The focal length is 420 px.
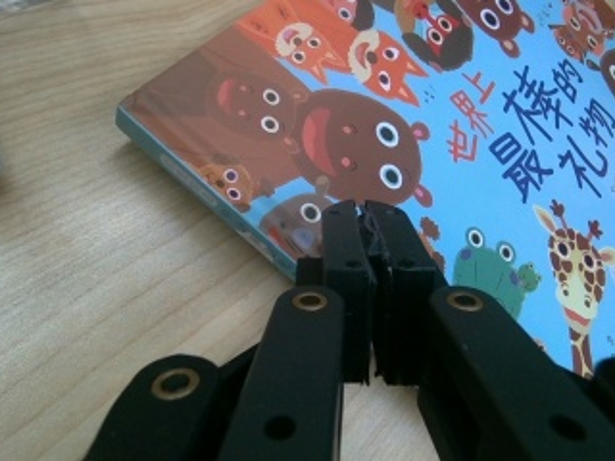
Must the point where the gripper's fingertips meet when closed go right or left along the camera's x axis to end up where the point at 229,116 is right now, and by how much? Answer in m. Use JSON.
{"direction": "left", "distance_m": 0.033}

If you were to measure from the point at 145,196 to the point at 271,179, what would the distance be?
0.039 meters

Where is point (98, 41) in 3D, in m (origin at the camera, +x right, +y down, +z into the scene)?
(-0.067, -0.061, 0.135)

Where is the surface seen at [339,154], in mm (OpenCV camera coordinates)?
(10, -24, 133)

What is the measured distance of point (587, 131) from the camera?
19.5 centimetres

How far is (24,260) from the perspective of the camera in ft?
0.356

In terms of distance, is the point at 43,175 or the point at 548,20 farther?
the point at 548,20

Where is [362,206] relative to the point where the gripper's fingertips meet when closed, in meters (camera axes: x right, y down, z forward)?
(0.002, -0.009, 0.006)

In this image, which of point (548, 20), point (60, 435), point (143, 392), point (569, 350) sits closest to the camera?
point (143, 392)

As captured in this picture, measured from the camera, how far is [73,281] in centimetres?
11.2

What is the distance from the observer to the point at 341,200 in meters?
0.120

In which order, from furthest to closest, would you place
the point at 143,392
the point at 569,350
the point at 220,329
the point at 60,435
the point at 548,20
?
1. the point at 548,20
2. the point at 569,350
3. the point at 220,329
4. the point at 60,435
5. the point at 143,392

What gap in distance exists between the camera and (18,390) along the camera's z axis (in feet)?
0.329

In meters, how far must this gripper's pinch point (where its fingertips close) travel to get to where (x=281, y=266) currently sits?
0.023

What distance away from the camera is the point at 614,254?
174 millimetres

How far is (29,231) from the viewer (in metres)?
0.111

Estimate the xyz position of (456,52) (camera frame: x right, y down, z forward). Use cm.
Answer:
(6.3, -7.5, 17.3)

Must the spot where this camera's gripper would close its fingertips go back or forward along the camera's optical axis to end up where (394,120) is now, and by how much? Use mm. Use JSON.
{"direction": "forward", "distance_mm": 35}

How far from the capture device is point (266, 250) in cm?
12.0

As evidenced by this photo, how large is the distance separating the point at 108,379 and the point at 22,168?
0.062 meters

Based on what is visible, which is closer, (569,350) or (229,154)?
(229,154)

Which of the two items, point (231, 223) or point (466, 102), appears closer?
point (231, 223)

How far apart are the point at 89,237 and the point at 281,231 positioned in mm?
53

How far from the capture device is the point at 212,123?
0.108 metres

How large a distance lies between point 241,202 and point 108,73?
0.063 meters

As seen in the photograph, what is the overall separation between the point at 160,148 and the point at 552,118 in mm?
171
